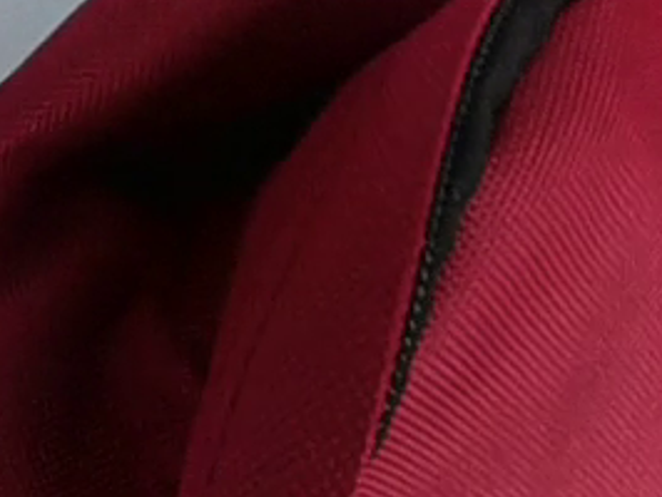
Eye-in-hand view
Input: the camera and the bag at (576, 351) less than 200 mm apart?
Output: Yes.
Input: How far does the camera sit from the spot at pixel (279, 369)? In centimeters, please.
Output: Its depth is about 8.4 cm.
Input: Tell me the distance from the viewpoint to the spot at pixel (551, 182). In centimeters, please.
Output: About 12.3 cm.
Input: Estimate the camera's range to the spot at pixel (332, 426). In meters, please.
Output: Looks like 0.077 m.
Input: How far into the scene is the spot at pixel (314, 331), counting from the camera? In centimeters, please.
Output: The camera is 8.4 cm from the spot at pixel (314, 331).
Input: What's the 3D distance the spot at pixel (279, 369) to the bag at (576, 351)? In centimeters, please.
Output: Somewhere around 6.9 cm.
